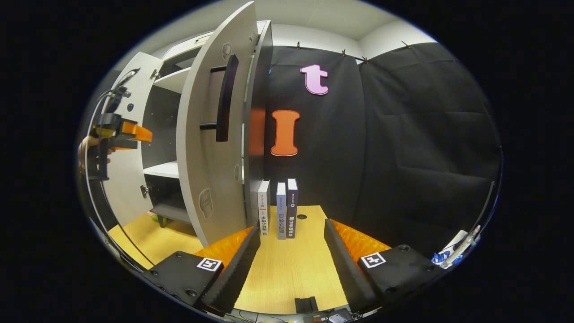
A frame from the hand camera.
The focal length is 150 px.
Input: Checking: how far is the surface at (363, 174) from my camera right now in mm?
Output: 890
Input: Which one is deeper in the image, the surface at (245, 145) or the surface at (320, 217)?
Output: surface at (320, 217)
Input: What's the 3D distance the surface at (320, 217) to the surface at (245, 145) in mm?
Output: 656
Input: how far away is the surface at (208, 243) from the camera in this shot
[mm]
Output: 168
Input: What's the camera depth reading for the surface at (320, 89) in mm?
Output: 816
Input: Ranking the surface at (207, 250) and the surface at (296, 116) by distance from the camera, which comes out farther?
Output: surface at (296, 116)
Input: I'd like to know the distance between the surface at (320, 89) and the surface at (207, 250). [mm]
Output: 1020
